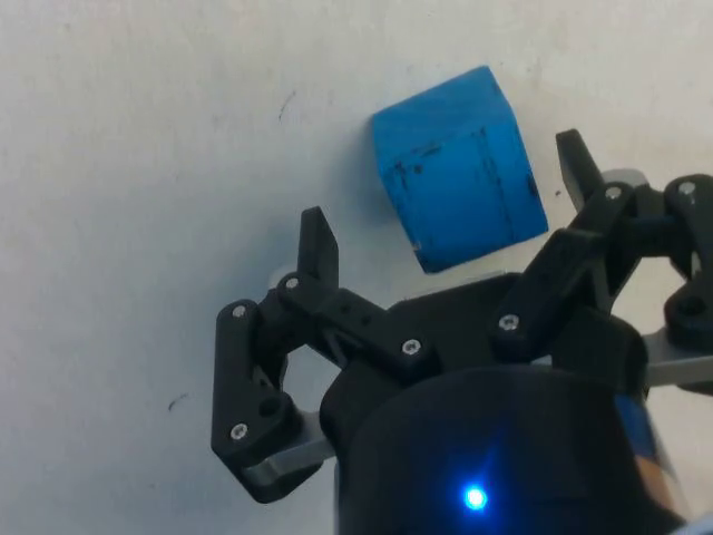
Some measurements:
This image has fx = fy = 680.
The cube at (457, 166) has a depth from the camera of 23.1 cm.
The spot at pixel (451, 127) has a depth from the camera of 23.3 cm.
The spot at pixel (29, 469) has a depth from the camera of 38.3 cm.
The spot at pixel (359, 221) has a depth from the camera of 30.0 cm.
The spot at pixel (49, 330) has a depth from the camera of 32.9 cm.
